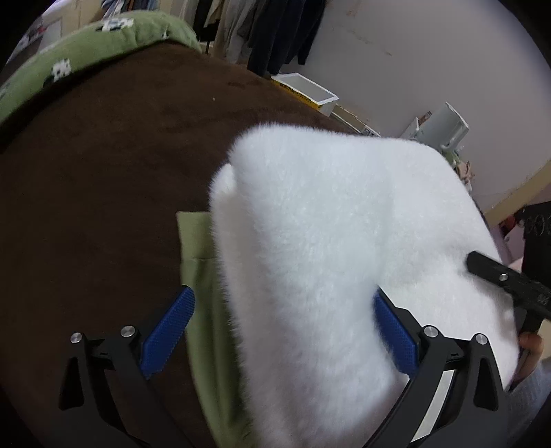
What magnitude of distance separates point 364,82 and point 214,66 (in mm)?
967

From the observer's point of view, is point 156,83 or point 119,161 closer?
point 119,161

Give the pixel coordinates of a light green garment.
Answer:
(196, 241)

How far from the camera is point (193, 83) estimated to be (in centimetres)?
32.8

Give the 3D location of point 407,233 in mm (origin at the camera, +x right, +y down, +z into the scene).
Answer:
(92, 3, 129)

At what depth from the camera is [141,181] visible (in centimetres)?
22.1

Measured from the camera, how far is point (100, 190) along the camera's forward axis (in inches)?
7.84

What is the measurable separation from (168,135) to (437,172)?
351 millimetres

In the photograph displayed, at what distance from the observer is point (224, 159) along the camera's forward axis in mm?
265

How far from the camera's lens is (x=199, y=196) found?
233mm

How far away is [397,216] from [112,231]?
10.87 inches

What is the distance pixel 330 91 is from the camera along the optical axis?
42.56 inches

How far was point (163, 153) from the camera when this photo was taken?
0.246 metres

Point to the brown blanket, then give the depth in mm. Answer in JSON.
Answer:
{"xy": [103, 172], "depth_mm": 210}

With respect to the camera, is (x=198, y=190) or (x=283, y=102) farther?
(x=283, y=102)

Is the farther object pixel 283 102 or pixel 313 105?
pixel 313 105

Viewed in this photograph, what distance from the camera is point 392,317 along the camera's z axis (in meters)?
0.079

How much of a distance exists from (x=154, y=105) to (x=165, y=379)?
40.2 cm

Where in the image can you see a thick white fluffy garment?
(327, 224)

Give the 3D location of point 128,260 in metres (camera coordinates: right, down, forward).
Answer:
(-0.153, 0.033, 0.179)

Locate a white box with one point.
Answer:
(307,91)

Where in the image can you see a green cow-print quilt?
(86, 52)
